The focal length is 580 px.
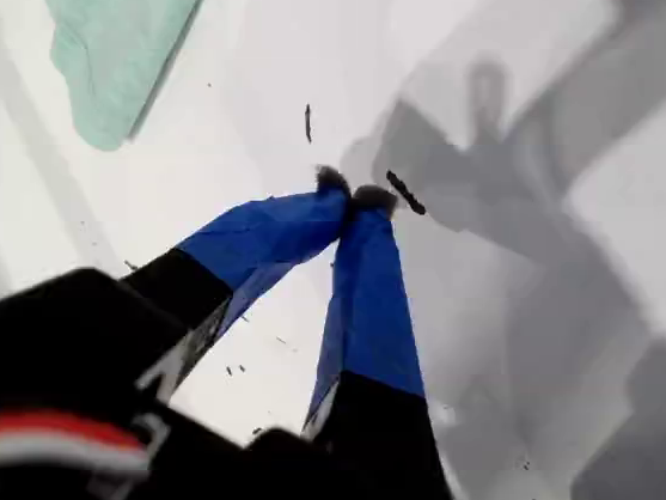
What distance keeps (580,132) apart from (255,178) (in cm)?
13.4

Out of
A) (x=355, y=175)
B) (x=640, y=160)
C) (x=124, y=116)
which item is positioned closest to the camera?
(x=640, y=160)

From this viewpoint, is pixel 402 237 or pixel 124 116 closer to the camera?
pixel 402 237

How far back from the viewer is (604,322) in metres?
0.17

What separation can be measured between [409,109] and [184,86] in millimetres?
118

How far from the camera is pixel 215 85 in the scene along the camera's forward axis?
0.25 metres

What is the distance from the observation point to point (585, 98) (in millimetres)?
156

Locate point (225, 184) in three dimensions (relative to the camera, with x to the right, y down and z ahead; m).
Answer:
(-0.048, -0.029, 0.263)

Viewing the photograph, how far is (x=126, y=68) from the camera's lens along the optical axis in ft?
0.89

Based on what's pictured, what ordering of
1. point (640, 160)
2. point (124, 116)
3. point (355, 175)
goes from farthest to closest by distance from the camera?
1. point (124, 116)
2. point (355, 175)
3. point (640, 160)

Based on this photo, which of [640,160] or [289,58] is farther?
[289,58]

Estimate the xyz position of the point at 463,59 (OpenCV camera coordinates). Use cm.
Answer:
(3.9, -5.6, 17.4)

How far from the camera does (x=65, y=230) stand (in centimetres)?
38.3

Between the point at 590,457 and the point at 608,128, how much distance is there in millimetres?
104

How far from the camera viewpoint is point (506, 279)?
187 mm

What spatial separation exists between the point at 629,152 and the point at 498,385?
0.292 feet

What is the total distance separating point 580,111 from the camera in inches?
6.21

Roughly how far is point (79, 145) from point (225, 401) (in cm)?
16.7

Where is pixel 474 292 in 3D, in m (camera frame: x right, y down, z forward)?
(0.047, 0.014, 0.196)

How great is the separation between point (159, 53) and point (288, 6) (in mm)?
76

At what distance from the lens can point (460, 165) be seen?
0.18 metres

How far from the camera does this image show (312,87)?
21.4 centimetres
